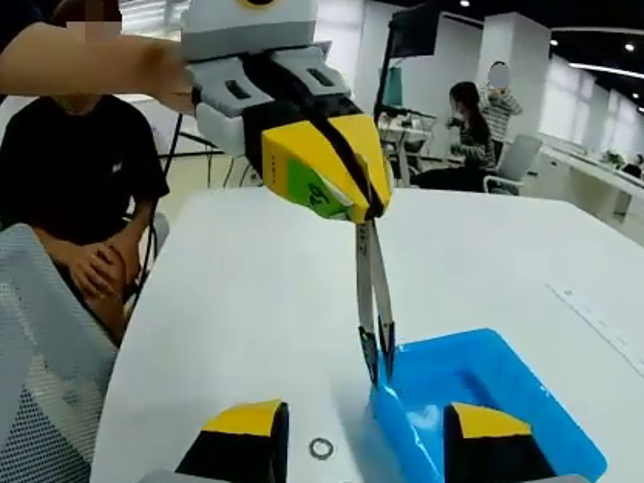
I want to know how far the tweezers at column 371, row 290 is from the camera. The tweezers at column 371, row 290 sits about 0.133 m away.
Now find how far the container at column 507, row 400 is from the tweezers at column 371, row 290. Around 0.193 m.
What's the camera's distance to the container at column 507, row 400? Roughly 0.217 m.
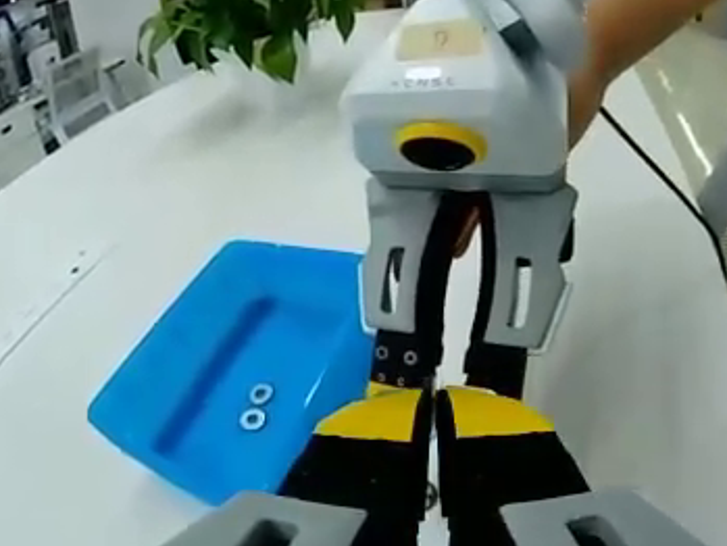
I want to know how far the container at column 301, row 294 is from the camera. The container at column 301, row 294 sits about 0.308 m away.
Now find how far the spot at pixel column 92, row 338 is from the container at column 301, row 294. Around 0.198 m.
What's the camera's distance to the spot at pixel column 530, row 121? Roughly 0.115 m.
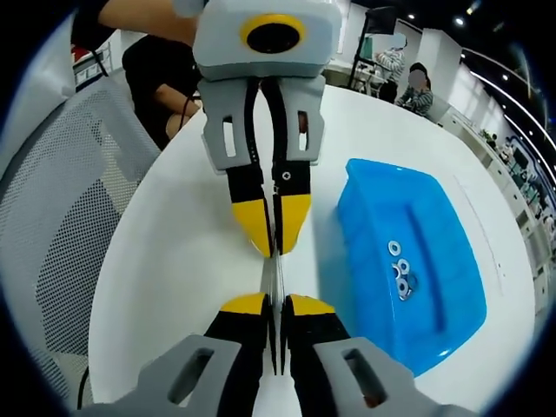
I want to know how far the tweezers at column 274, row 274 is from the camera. The tweezers at column 274, row 274 sits about 0.130 m away.
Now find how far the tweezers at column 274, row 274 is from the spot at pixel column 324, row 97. Around 0.470 m.
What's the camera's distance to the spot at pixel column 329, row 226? Roughly 0.163 m.
